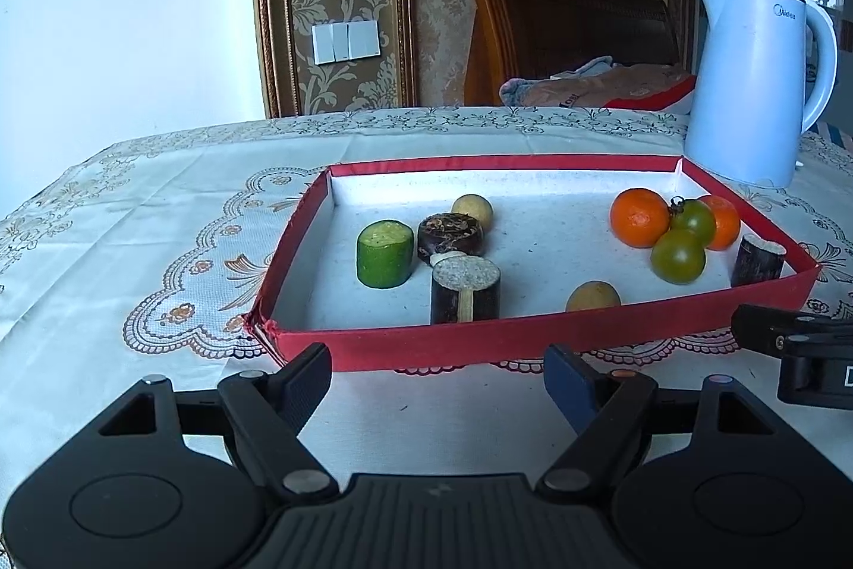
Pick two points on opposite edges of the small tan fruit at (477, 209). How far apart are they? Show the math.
Real size ~ 2.8 cm
Endpoints: (457, 198), (493, 219)
Size in pixels = sqrt((493 - 457)**2 + (219 - 198)**2) = 42 px
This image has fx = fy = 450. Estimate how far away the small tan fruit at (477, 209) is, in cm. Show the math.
Distance = focal length * real size / size in pixels = 450 * 2.8 / 42 = 30.0 cm
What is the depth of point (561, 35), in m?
1.378
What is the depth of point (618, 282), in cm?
25.3
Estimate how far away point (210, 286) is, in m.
0.259
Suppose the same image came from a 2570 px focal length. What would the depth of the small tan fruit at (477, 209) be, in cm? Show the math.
Distance = focal length * real size / size in pixels = 2570 * 2.8 / 42 = 171.3 cm
